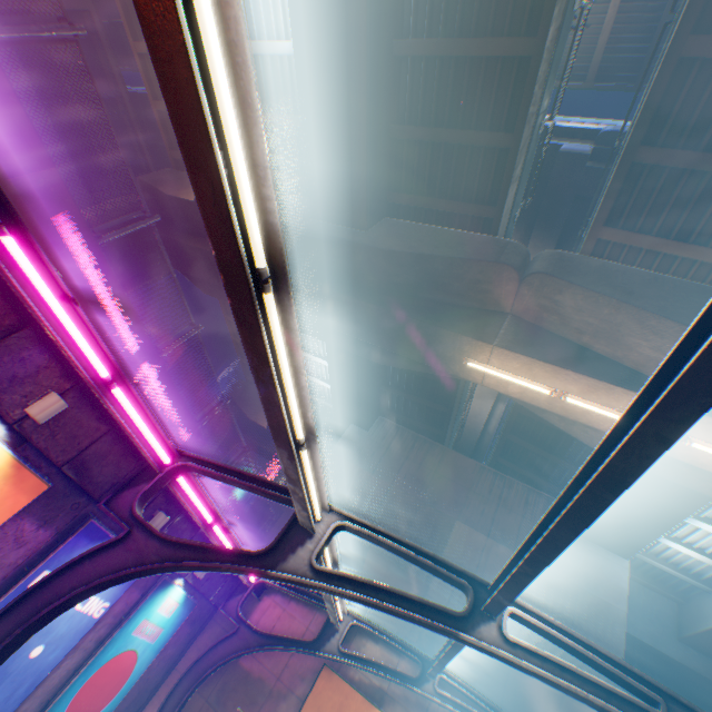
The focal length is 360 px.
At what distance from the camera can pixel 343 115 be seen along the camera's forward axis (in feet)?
29.7

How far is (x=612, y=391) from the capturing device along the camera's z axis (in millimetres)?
8047

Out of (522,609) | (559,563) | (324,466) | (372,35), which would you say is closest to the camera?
(522,609)

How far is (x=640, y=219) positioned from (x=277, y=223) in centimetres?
966

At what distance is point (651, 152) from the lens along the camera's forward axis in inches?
297

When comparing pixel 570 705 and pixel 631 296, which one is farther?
pixel 570 705

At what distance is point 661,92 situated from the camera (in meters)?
6.98

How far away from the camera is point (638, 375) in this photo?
26.7ft

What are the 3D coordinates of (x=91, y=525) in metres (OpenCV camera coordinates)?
(-5.04, 3.24, 6.80)

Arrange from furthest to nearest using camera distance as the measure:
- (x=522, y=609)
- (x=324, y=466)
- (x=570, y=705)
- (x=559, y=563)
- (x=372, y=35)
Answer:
(x=324, y=466) > (x=559, y=563) > (x=570, y=705) > (x=372, y=35) > (x=522, y=609)

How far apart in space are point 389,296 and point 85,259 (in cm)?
743

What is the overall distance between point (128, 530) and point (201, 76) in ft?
21.5

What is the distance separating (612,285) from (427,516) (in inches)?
426

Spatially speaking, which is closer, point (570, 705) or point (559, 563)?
point (570, 705)

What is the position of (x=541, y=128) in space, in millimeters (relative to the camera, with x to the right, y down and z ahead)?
(5228, -6421, 10047)

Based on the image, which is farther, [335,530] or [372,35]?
[372,35]

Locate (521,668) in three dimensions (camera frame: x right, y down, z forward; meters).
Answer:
(2.14, 4.03, 4.60)

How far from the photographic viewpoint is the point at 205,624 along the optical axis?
12.0m

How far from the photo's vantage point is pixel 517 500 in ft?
49.2

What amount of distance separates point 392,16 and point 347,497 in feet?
51.4

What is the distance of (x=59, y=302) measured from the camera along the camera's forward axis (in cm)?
436

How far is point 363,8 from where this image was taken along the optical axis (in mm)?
7500

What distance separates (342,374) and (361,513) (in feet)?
19.3
